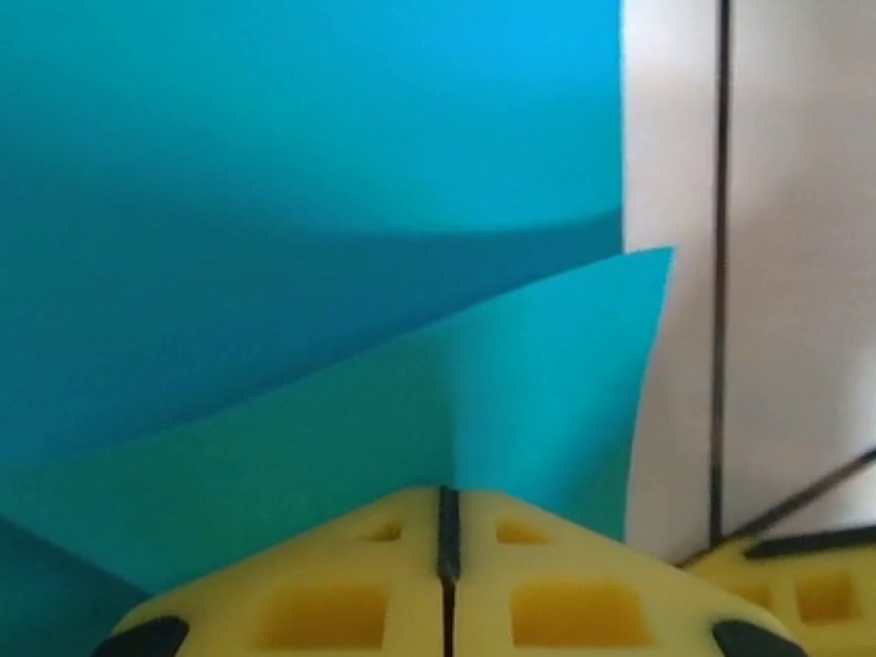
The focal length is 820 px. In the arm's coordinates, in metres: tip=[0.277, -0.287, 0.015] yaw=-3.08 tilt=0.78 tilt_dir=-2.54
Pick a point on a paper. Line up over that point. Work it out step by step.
Paper: pixel (195, 42)
Going straight down, the gripper lands at: (417, 511)
Offset right in the image: about -0.027 m
Offset up in the image: about 0.054 m
Image right, in the arm's axes = (cos(yaw), sin(yaw)) = (cos(-3.08), sin(-3.08)) = (-0.998, -0.062)
Image up, in the arm's axes = (-sin(yaw), cos(yaw)) = (0.062, -0.998)
Move = offset right * image right + offset up * image up = -0.027 * (-0.998, -0.062) + 0.054 * (0.062, -0.998) = (0.030, -0.052) m
Goal = tip + move = (0.277, -0.287) + (0.030, -0.052) = (0.307, -0.339) m
Distance to move = sqrt(0.030^2 + (-0.052)^2) = 0.060 m
Already lined up (within 0.02 m)? 0.060 >= 0.02, so no
